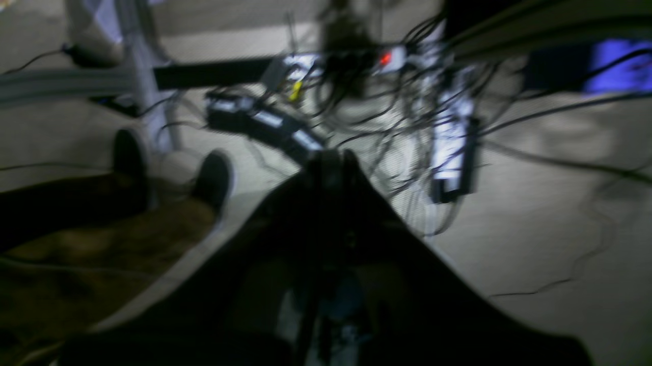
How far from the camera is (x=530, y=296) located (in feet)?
2.51

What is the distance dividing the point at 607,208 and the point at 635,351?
46.8 cm

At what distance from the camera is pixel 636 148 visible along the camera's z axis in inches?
22.84

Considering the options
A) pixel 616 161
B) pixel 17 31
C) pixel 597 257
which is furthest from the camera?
pixel 597 257

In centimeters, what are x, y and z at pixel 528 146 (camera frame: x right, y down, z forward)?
(45.1, -8.9, 62.5)

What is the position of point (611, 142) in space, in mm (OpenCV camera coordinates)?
(604, -93, 585)

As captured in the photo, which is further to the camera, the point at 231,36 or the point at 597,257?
the point at 597,257

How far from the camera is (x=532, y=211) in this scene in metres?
0.68

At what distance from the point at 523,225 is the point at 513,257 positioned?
97 mm

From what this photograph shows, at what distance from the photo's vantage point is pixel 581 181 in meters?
0.63

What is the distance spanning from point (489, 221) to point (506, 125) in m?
0.25

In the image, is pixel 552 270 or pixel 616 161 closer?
pixel 616 161

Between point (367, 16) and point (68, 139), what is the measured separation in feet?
2.50

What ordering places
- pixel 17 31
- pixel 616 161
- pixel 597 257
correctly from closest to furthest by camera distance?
1. pixel 17 31
2. pixel 616 161
3. pixel 597 257

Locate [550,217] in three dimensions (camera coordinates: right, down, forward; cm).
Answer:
(54.0, 7.9, 67.6)

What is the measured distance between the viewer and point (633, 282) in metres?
0.69

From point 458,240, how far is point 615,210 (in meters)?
0.35

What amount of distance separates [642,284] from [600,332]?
0.18 m

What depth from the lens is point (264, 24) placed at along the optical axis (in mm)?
571

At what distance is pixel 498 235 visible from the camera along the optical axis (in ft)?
2.36

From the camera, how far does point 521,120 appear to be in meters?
0.61

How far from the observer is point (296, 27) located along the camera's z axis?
0.57 m
